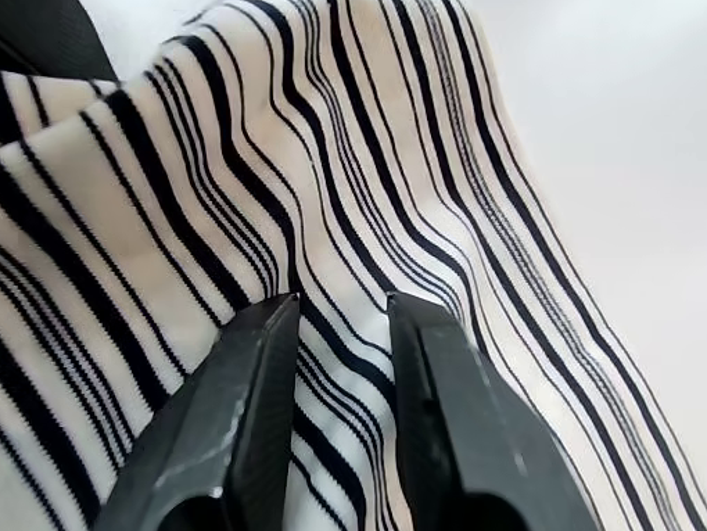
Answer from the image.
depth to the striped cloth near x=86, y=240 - 7.7 cm.
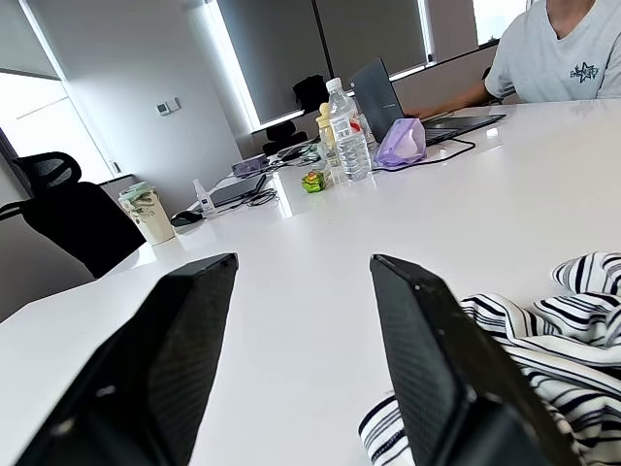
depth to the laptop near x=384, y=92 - 80.0 cm.
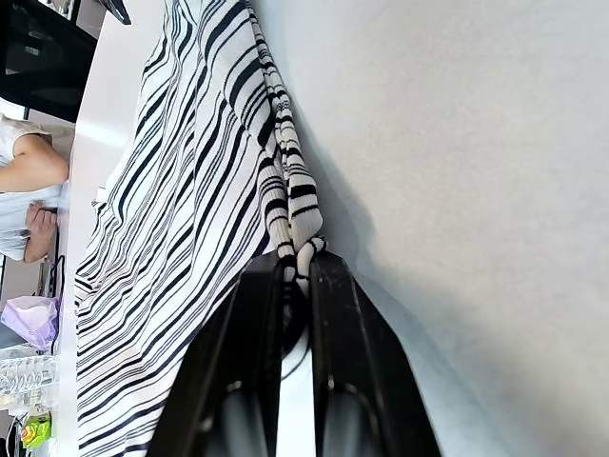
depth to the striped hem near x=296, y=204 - 9.5 cm.
